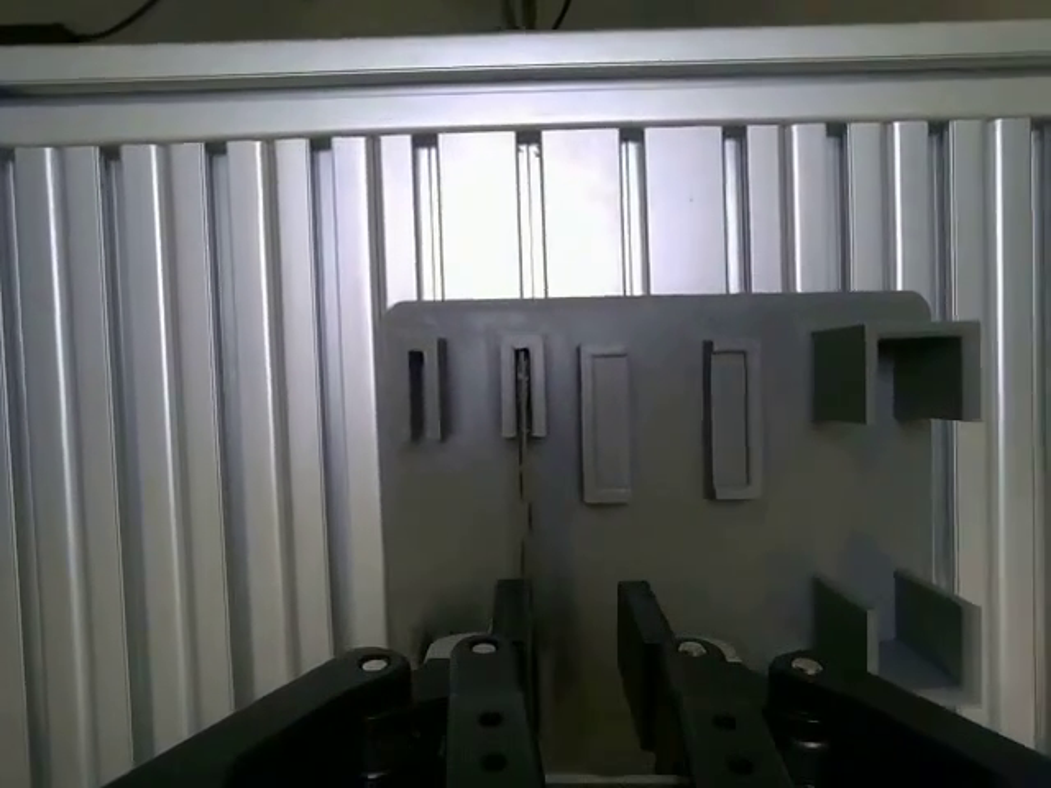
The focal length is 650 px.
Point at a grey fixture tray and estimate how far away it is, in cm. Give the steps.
Pixel: (731, 444)
Edge pixels: (384, 540), (929, 527)
Apparent span = sqrt((929 - 384)^2 + (540 - 527)^2) = 545 px
Physical span ≈ 20.8 cm
Depth = focal length * physical span / apparent span = 650 * 20.8 / 545 = 24.8 cm
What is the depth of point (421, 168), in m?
0.25
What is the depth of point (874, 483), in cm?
24.4
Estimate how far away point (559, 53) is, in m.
0.24
